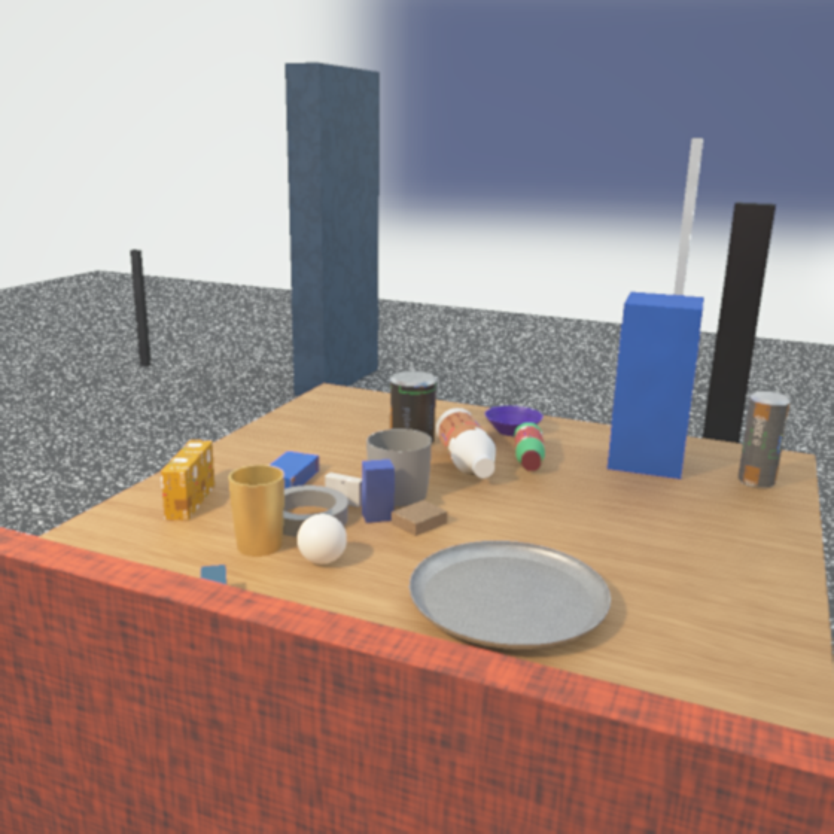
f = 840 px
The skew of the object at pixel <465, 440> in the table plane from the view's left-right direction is 79°.
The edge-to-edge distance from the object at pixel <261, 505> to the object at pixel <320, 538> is 1 inch.
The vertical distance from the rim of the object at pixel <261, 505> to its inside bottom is 4 inches.
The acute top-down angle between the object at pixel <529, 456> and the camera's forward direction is 5°.
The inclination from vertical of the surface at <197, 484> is 0°.
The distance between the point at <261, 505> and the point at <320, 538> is 3 inches.
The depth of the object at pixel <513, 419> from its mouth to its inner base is 1 inch.
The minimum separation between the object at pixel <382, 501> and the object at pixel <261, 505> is 4 inches.
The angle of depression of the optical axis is 19°.
